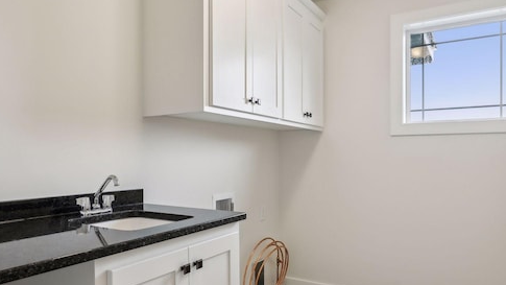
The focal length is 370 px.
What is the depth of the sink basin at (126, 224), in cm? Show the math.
Edge pixels: (93, 226), (167, 220)
True size ≈ 35.2 cm
Size in pixels = √((167 - 93)² + (226 - 220)²) = 74 px
Depth = focal length × true size / size in pixels = 370 × 35.2 / 74 = 176.0 cm
